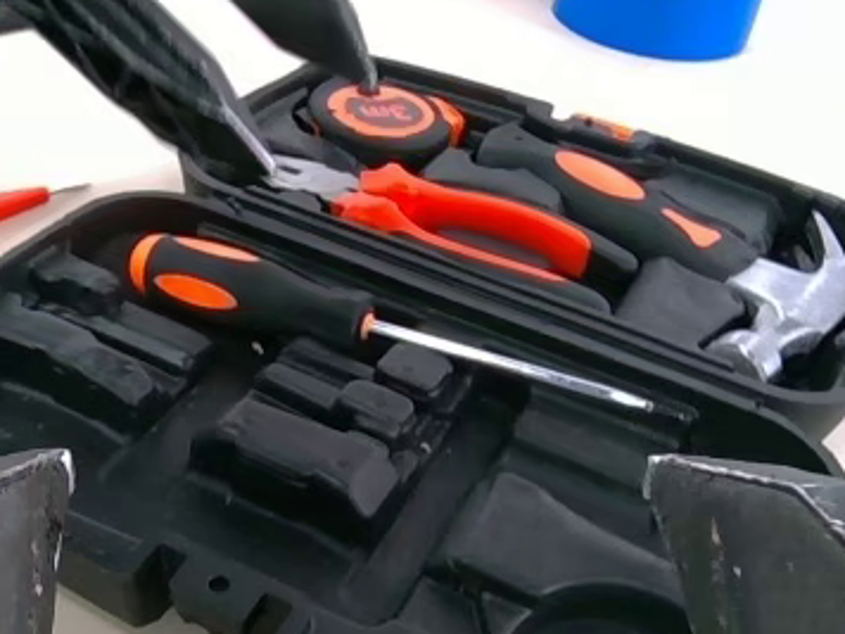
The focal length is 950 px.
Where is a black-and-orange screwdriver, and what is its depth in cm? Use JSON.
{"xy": [219, 281], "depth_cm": 29.7}
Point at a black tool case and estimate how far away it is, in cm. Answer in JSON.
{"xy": [414, 523], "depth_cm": 24.6}
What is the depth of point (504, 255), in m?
0.329
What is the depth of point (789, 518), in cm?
7.5
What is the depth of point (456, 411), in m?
0.275
